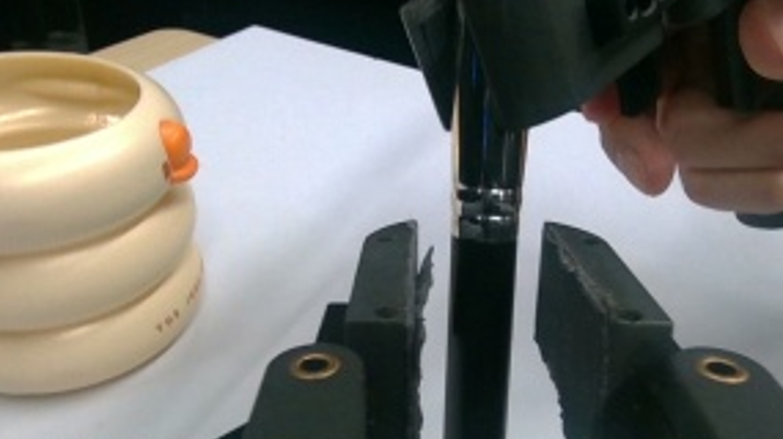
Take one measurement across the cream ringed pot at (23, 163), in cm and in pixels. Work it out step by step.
Physical size ≈ 12.7 cm
Edge pixels: (15, 52), (32, 392)
Size in the image = √((32 − 15)² + (392 − 52)²) = 340 px
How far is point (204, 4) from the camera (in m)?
1.138
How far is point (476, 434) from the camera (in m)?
0.095
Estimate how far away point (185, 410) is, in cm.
22.5
